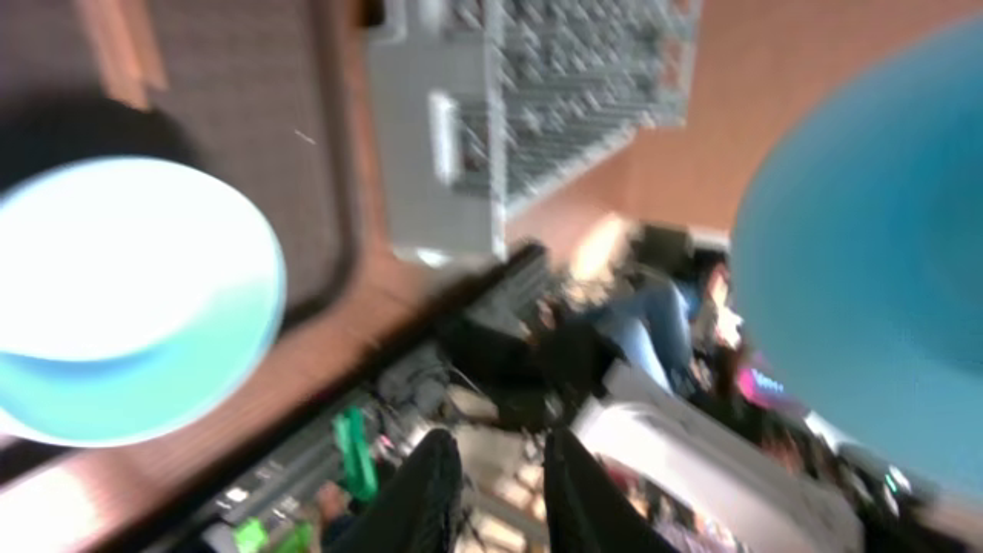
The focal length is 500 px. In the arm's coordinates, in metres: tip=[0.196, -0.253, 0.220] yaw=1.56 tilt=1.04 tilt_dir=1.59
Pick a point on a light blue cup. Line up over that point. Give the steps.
Light blue cup: at (169, 232)
Spot straight below the gripper: (14, 241)
Error right in the image ~ 0.055 m
Error up in the image ~ -0.012 m
Image right, in the arm's axes = (cos(yaw), sin(yaw)) = (cos(1.56), sin(1.56)) = (0.011, 1.000)
Image up, in the arm's axes = (-sin(yaw), cos(yaw)) = (-1.000, 0.011)
Move = error right * image right + error up * image up = 0.055 * (0.011, 1.000) + (-0.012) * (-1.000, 0.011) = (0.013, 0.055) m
Goal = tip + move = (0.196, -0.253) + (0.013, 0.055) = (0.209, -0.198) m
Length of the move = sqrt(0.013**2 + 0.055**2) = 0.057 m
Lined up before the move (within 0.02 m)? 0.057 >= 0.02, so no
